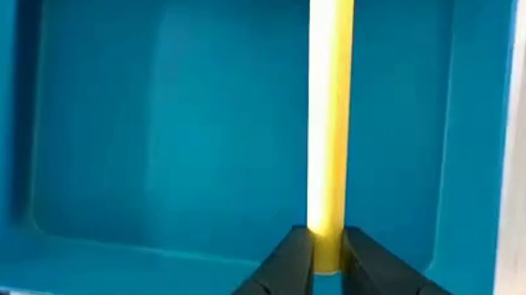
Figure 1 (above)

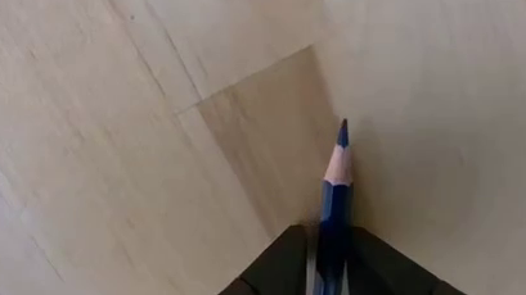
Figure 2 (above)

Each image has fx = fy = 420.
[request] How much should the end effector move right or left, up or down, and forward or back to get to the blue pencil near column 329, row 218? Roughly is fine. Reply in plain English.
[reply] Should be 2 millimetres to the left, 12 millimetres up and 8 millimetres back.
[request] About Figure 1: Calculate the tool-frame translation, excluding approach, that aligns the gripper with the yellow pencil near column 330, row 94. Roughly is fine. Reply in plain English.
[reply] That's 2 millimetres to the left and 40 millimetres up.
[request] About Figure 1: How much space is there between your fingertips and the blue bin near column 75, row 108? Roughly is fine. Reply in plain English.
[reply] The blue bin near column 75, row 108 is 206 millimetres away.
